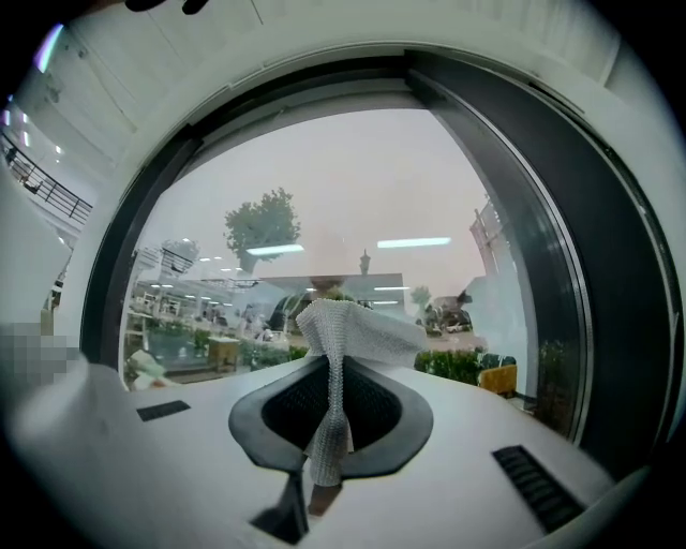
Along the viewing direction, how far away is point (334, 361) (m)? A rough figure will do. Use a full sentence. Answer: Point (334, 361) sits 0.09 m from the camera.
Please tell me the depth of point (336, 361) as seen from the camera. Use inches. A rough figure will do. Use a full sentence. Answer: Measured from the camera, point (336, 361) is 4 in away.
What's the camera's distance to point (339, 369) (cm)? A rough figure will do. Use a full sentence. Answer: From where the picture was taken, point (339, 369) is about 9 cm away.
